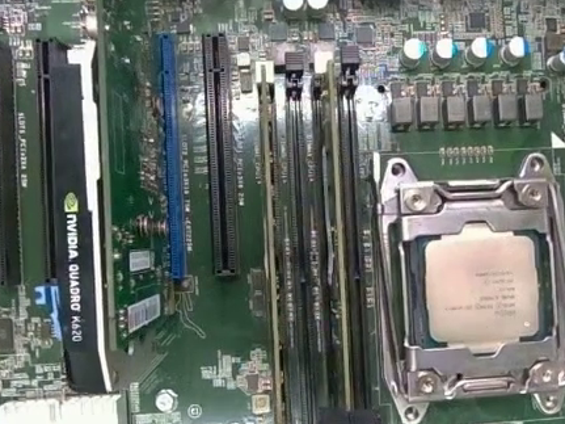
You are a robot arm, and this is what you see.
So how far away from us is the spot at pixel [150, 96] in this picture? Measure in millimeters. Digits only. 172
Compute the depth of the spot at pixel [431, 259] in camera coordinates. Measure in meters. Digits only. 0.19
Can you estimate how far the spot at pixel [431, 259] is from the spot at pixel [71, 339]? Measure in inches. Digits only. 5
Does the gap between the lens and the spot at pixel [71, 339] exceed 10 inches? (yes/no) no
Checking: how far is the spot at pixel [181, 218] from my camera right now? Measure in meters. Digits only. 0.20
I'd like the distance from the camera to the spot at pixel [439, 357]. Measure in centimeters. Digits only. 19
